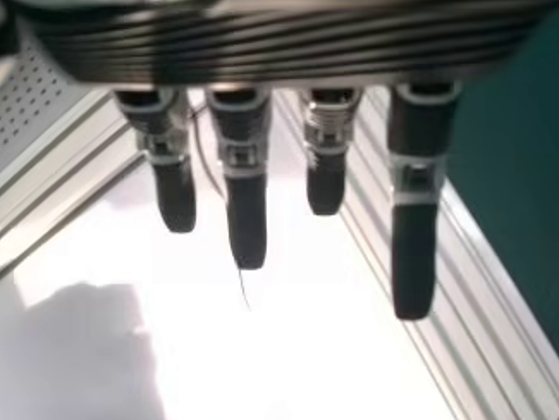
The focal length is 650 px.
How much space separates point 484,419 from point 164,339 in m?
0.356

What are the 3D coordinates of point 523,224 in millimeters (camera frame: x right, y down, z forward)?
(226, 11, 575)

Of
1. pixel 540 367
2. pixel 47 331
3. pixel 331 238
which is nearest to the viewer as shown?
pixel 540 367

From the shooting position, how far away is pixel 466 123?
2.011 feet

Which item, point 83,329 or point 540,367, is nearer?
point 540,367

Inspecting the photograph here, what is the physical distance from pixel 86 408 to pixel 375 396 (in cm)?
35.3

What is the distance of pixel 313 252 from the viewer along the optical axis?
2.182 ft

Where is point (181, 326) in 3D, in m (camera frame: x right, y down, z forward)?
(-0.109, 0.129, 0.705)

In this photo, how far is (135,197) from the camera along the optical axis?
755 millimetres

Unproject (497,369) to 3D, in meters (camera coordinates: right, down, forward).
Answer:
(0.203, 0.145, 0.567)

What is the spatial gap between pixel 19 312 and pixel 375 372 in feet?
1.542

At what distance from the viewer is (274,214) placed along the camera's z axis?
689mm

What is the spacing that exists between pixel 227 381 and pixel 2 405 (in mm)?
340

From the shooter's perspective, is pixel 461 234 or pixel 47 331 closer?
pixel 461 234

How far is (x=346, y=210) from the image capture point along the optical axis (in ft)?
2.158

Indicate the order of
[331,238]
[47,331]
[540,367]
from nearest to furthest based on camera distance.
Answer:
[540,367] → [331,238] → [47,331]

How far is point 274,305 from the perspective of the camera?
0.671 meters

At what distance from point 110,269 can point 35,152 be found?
18.3 centimetres

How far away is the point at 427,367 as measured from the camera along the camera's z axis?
1.959 feet

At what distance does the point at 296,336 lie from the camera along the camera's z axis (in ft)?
2.153

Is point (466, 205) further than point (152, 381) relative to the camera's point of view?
No

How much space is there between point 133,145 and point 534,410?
1.679 feet

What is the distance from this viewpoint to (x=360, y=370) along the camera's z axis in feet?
2.045
